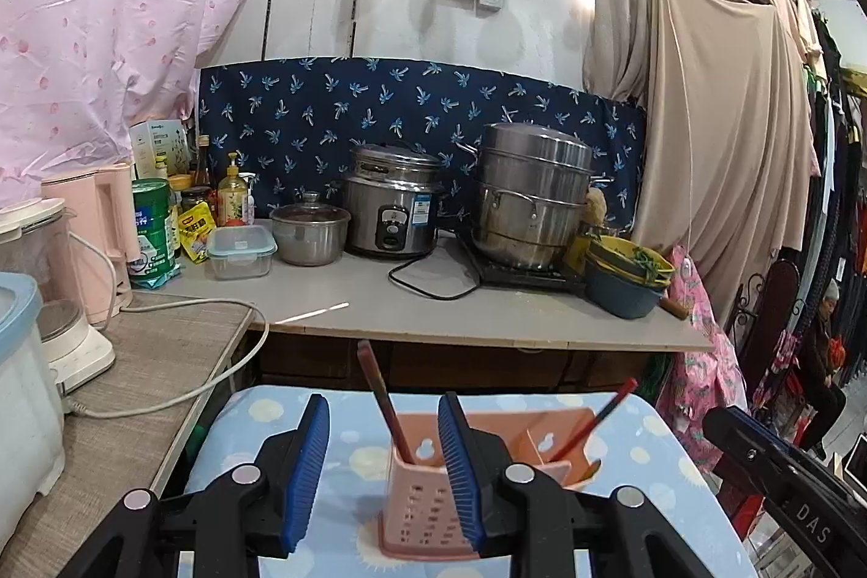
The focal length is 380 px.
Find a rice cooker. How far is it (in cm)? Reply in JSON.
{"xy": [393, 189], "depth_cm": 82.6}
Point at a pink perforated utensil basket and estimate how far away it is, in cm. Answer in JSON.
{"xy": [420, 521], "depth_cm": 27.5}
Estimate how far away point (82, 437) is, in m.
0.292
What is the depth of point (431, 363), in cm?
76.8
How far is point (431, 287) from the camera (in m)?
0.792
